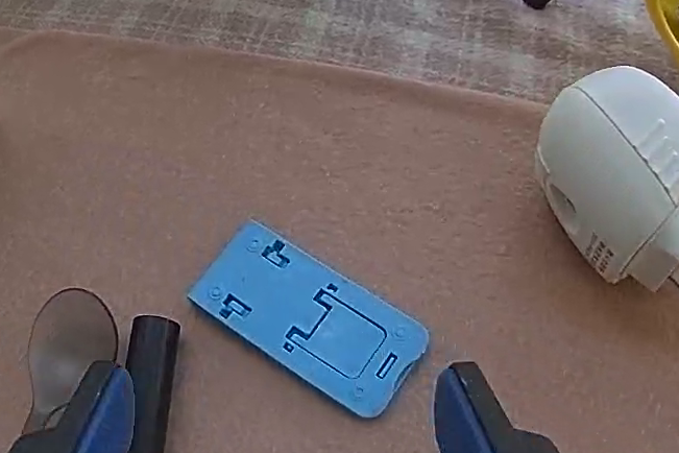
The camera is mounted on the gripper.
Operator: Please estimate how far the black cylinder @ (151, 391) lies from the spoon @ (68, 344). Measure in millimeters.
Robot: Approximately 39 mm.
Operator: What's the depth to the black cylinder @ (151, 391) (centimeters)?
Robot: Approximately 19.7 cm.
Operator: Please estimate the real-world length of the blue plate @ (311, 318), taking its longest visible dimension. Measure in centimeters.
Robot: Approximately 7.7 cm.
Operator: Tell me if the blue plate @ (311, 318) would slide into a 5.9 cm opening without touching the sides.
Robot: Yes.
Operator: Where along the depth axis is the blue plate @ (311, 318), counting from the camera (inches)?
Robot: Approximately 8.3 in.
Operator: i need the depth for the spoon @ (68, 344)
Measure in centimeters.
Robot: Approximately 21.4 cm.
